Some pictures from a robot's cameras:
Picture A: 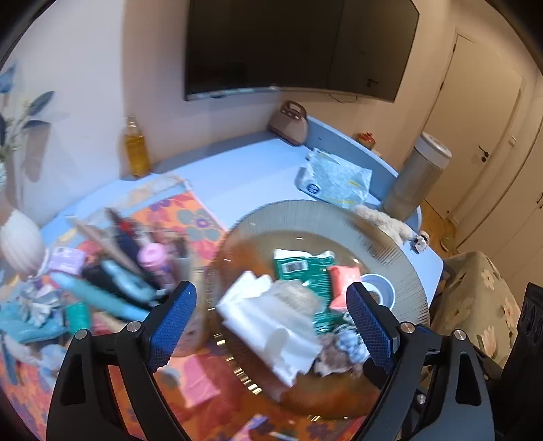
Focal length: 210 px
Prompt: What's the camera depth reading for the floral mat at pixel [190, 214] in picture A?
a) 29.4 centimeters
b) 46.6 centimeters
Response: a)

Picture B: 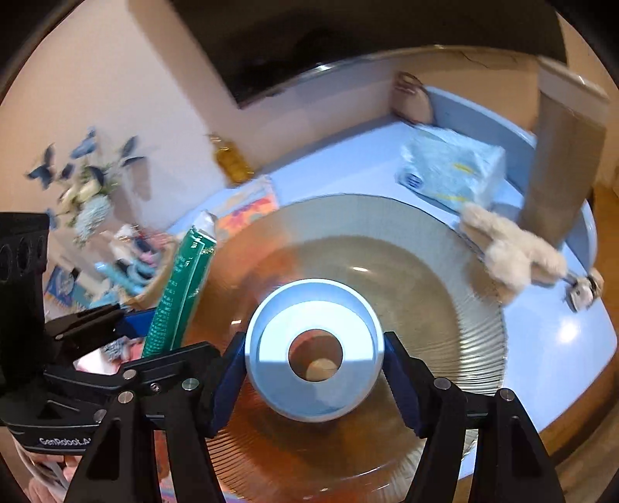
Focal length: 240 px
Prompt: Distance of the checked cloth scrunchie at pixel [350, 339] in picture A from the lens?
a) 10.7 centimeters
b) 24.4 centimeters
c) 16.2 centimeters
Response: c)

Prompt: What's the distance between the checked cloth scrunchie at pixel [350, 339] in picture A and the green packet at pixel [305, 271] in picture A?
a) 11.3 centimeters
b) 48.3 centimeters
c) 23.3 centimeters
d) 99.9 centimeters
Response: a)

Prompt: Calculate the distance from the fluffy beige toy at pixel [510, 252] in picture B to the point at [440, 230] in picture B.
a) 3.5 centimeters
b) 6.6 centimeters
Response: b)

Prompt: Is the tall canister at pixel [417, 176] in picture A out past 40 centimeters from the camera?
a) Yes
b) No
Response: b)

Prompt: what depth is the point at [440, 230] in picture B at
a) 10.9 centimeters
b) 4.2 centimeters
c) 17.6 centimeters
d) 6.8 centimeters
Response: c)

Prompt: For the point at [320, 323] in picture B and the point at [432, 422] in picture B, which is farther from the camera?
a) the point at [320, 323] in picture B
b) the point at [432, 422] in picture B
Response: a)

